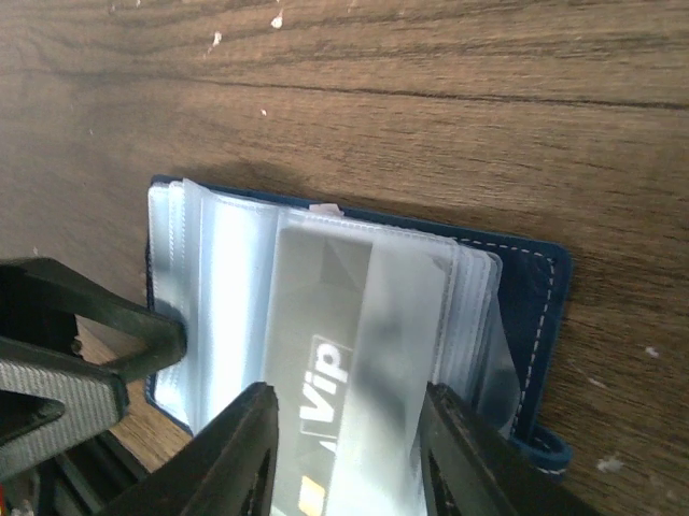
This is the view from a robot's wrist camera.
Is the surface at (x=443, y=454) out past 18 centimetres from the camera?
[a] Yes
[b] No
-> [b]
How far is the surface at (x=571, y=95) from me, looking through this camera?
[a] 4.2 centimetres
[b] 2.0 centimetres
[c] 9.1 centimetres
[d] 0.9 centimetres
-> [c]
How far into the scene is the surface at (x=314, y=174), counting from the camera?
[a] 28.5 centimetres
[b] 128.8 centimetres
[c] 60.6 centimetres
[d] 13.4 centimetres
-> [d]
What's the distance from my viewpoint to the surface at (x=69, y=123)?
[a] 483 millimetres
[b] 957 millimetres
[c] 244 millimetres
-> [c]
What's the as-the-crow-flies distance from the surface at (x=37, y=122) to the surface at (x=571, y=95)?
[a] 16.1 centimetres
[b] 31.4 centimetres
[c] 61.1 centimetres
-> [b]
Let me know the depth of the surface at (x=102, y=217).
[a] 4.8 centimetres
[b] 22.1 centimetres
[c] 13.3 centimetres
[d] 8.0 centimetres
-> [b]
